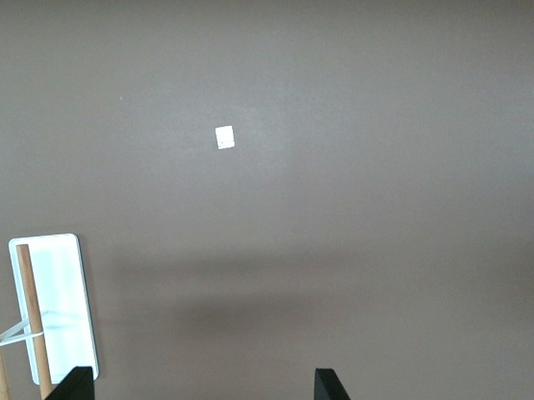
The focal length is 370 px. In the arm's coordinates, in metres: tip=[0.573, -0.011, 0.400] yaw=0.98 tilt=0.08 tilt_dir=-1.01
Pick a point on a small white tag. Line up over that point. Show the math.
Small white tag: at (224, 135)
Going straight down, the gripper lands at: (231, 232)
Error right in the image ~ -0.008 m
Error up in the image ~ 0.143 m
Image right, in the arm's axes = (cos(yaw), sin(yaw)) = (cos(0.98), sin(0.98)) = (0.557, 0.830)
Image up, in the arm's axes = (-sin(yaw), cos(yaw)) = (-0.830, 0.557)
Move = error right * image right + error up * image up = -0.008 * (0.557, 0.830) + 0.143 * (-0.830, 0.557) = (-0.123, 0.073) m
Goal = tip + move = (0.573, -0.011) + (-0.123, 0.073) = (0.450, 0.062) m
Distance to move = sqrt((-0.123)**2 + 0.073**2) = 0.143 m
Already lined up (within 0.02 m)? 0.143 >= 0.02, so no
